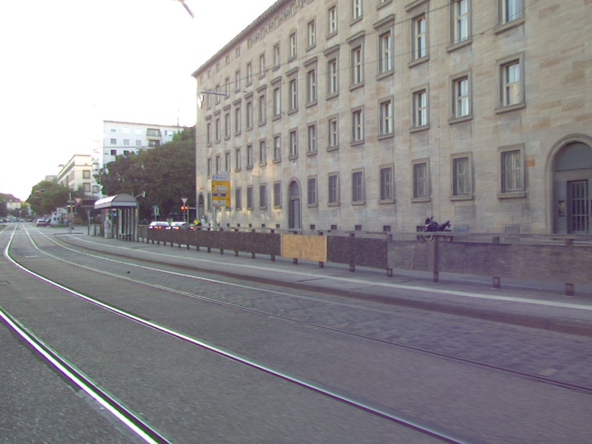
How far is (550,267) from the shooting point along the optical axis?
865cm

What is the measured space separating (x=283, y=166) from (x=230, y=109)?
15.7 metres

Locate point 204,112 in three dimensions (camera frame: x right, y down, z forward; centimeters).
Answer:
(-1140, -1352, 6751)

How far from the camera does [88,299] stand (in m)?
10.8

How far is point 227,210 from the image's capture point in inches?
2189

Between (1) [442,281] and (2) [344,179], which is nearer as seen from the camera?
(1) [442,281]

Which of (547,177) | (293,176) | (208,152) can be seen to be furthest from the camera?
(208,152)

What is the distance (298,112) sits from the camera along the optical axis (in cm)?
4418

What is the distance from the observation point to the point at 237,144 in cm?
5720

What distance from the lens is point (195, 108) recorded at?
71180 mm

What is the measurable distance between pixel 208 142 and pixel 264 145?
18422 mm

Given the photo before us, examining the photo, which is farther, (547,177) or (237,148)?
(237,148)

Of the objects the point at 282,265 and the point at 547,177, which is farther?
the point at 547,177

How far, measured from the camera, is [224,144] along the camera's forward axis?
6067cm

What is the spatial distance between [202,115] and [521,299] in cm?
6419

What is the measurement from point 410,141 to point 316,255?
18.5m

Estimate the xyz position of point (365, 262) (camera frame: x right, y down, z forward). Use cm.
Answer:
(167, 95, 1256)

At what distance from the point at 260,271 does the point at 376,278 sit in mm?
3659

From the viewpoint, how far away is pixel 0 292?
479 inches

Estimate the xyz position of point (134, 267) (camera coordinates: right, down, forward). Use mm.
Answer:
(-5704, 1540, 19402)

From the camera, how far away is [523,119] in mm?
23537

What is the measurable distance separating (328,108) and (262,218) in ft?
49.9

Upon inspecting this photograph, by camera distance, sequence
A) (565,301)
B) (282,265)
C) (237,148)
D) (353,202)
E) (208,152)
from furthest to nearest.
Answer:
(208,152) → (237,148) → (353,202) → (282,265) → (565,301)
